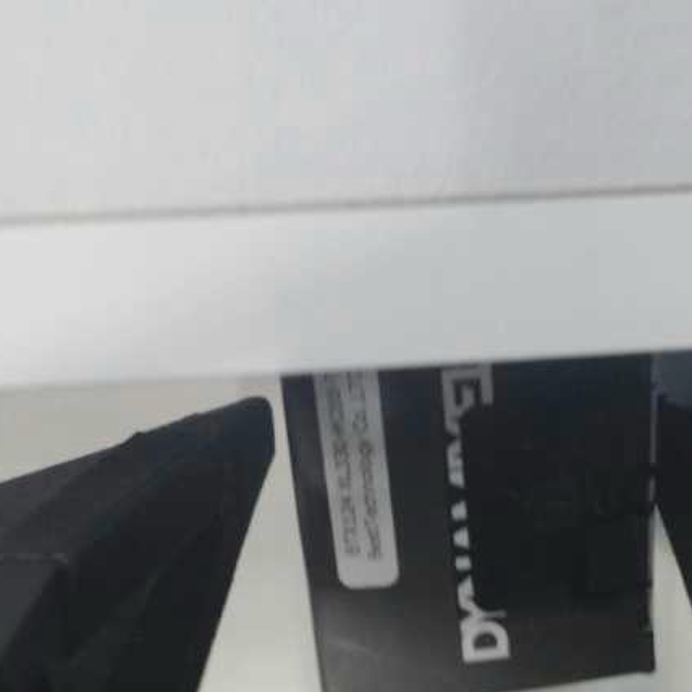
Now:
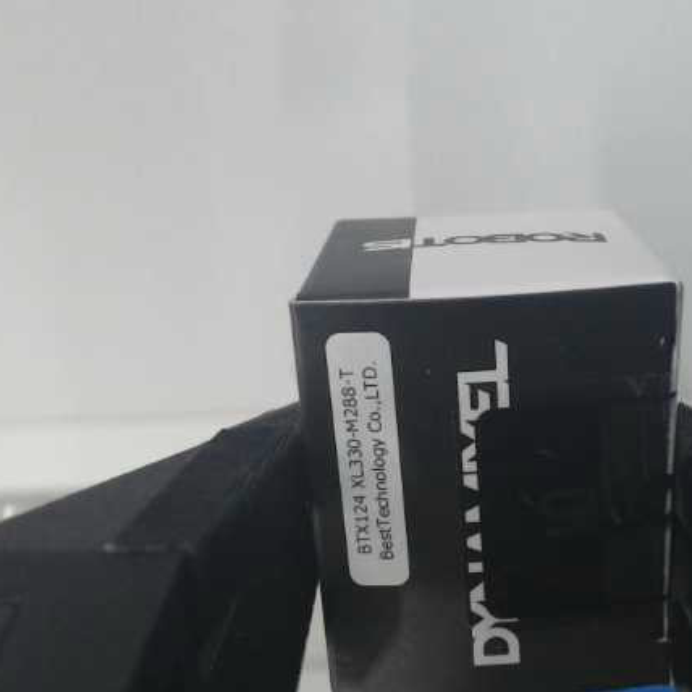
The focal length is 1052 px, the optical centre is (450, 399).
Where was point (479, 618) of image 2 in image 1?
moved
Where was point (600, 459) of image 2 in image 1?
moved
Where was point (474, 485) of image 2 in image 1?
moved
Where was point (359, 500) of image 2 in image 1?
moved
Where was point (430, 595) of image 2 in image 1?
moved
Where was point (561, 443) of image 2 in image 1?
moved
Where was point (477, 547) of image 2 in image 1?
moved
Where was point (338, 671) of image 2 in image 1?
moved
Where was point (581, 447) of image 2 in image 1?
moved
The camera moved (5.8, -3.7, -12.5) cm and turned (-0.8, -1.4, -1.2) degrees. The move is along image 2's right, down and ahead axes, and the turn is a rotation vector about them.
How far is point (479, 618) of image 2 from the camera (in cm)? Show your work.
Match in image 1: it moved, so can't triangulate
Depth ≈ 13.7 cm
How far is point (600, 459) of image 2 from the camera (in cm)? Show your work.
Match in image 1: it moved, so can't triangulate
Depth ≈ 12.9 cm
